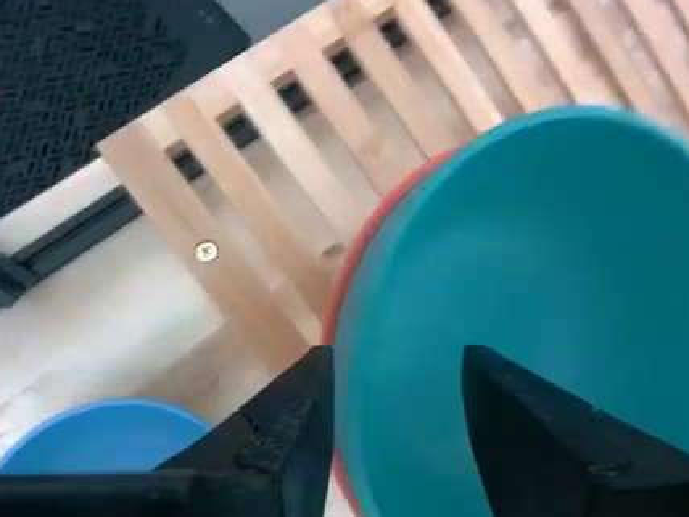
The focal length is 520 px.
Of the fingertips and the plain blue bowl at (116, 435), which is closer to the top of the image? The fingertips.
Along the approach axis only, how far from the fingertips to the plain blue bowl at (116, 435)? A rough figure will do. 8 inches.
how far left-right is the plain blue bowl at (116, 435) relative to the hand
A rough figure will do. Left by 7 inches.
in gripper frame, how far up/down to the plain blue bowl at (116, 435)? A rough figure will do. Down by 6 inches.
